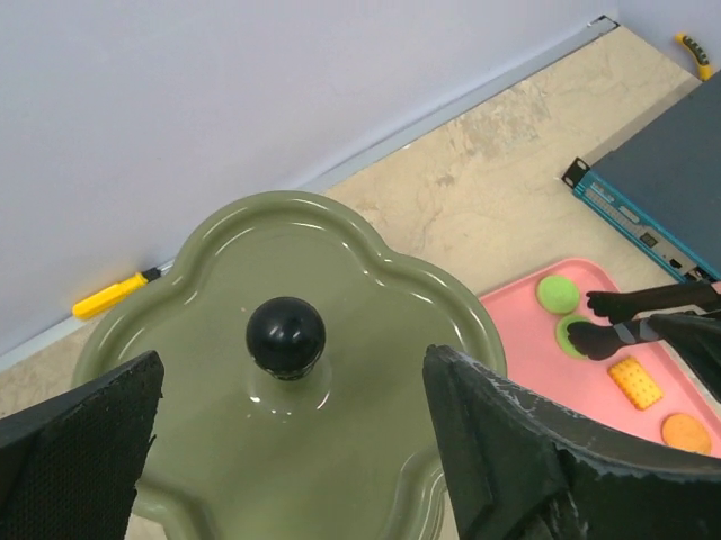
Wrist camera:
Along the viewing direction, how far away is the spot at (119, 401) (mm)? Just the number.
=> 109
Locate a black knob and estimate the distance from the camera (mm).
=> (286, 333), 169 mm
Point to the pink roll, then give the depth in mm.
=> Not in view.
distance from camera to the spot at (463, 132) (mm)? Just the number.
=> 632
